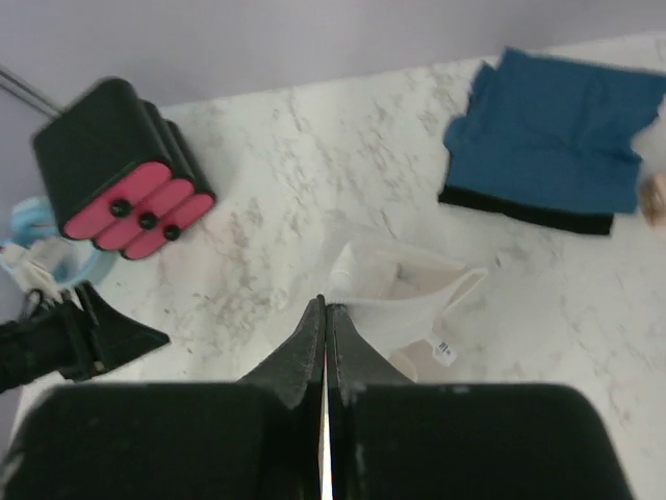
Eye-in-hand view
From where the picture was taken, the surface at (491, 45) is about 0.633 meters away.
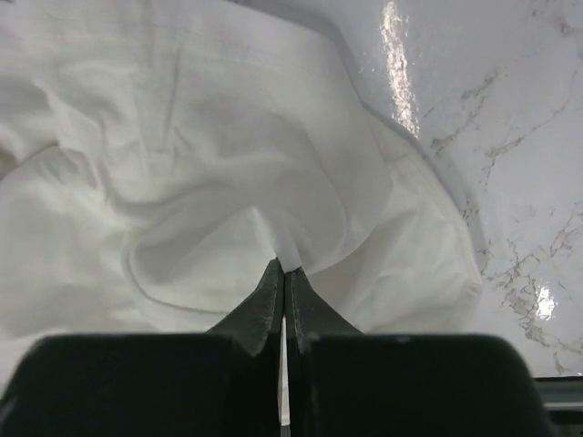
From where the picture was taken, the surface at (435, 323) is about 0.224 meters away.
